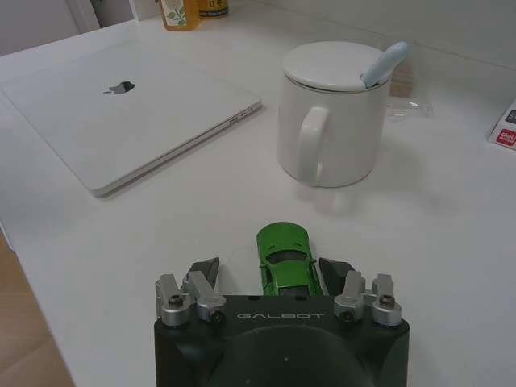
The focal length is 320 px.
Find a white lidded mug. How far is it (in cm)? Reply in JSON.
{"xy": [330, 112], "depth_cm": 22.4}
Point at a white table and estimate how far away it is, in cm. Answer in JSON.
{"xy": [104, 265], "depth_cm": 23.2}
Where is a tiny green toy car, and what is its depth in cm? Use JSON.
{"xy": [284, 256], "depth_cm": 21.0}
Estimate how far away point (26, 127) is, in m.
0.37
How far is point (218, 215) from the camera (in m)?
0.26
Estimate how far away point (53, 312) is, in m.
0.21
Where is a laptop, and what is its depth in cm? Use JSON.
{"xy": [121, 112], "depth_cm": 36.2}
